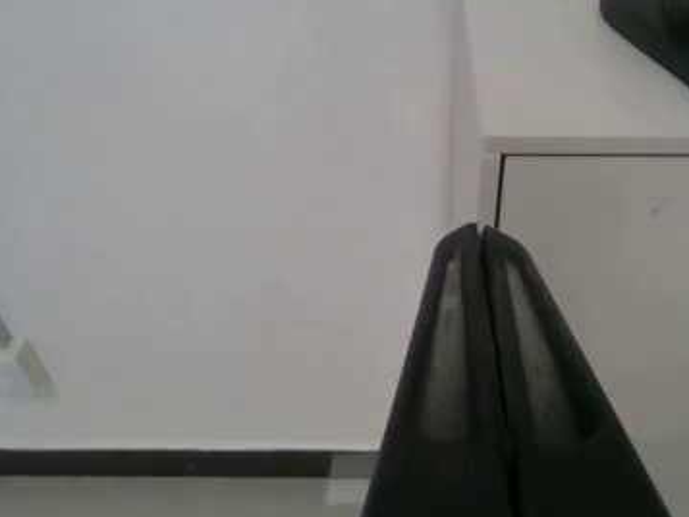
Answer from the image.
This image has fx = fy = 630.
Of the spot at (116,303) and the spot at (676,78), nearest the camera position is the spot at (676,78).
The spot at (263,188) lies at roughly 0.721 m from the camera.
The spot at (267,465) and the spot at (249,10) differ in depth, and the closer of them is the spot at (249,10).
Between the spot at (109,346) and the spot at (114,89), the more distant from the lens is the spot at (109,346).
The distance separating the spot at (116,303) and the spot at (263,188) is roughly 0.279 m.
